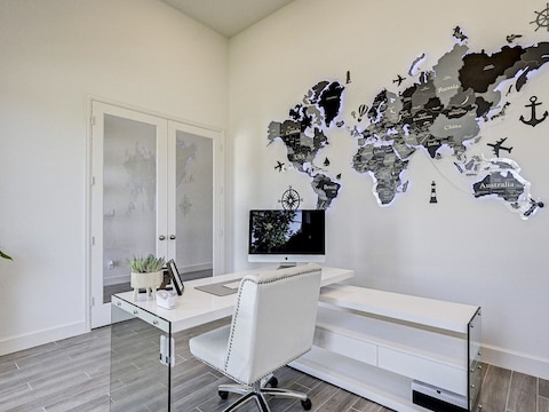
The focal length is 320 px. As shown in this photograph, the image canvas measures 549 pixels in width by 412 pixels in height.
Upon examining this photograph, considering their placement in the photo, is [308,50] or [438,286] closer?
[438,286]

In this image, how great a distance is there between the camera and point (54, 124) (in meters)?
3.23

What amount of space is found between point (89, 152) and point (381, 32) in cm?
318

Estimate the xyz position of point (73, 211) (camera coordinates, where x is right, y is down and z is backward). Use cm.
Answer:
(-197, 5, -335)

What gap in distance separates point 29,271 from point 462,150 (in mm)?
3956

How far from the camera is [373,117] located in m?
3.04

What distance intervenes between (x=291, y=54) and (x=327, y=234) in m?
2.24

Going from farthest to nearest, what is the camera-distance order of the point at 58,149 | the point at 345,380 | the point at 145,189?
1. the point at 145,189
2. the point at 58,149
3. the point at 345,380

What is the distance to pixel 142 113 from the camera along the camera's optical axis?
151 inches

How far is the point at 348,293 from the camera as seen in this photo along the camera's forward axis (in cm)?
224

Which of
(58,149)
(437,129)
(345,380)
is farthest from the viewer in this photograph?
(58,149)

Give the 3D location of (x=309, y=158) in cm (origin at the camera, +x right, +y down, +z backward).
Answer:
(42, -55, -364)

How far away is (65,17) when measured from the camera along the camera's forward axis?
10.7ft

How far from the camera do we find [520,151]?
7.26 ft

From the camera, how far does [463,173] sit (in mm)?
2468

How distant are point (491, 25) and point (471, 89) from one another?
0.50m

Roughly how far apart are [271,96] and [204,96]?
3.24ft

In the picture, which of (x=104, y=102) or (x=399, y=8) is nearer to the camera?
(x=399, y=8)

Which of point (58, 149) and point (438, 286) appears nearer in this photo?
point (438, 286)

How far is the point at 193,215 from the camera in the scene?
4342 millimetres

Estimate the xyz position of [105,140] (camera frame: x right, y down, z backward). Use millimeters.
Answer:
(-1790, -712, -3576)

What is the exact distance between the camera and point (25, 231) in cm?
308

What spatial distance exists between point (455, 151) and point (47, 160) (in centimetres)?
370
